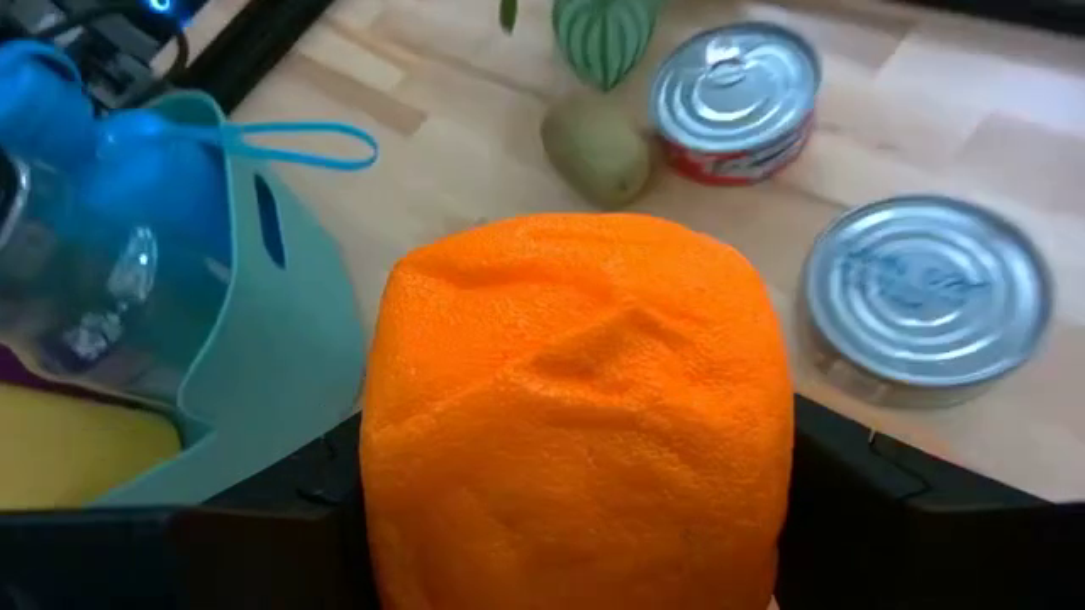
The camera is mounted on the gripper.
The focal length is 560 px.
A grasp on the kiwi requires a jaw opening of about 4 cm.
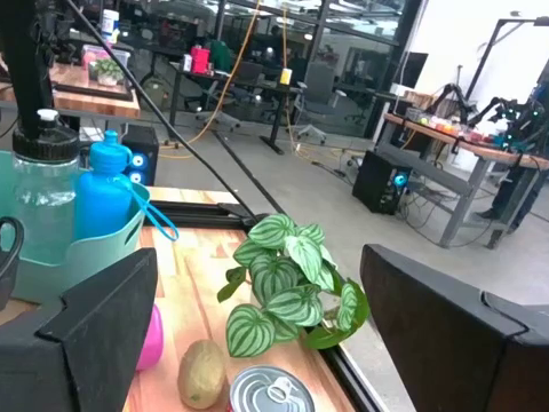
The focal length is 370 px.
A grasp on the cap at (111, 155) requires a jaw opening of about 5 cm.
